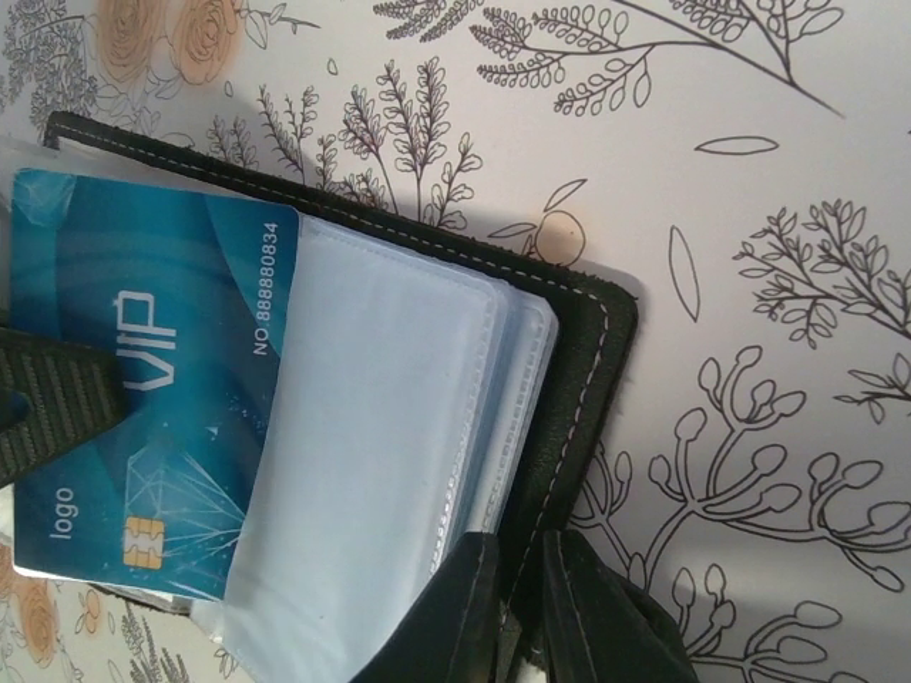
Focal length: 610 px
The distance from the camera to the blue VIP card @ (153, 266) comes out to 5 in.
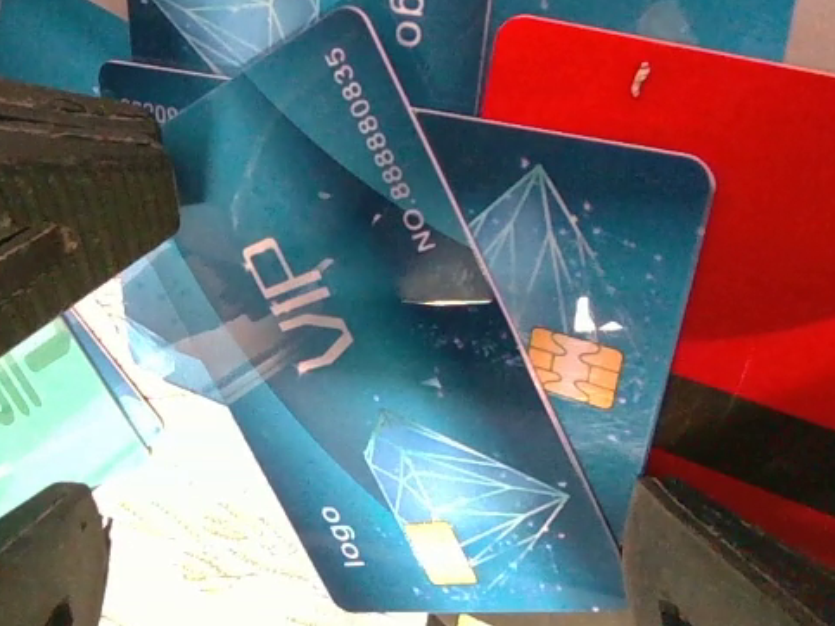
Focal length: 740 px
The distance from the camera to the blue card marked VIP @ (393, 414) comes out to 4 in.
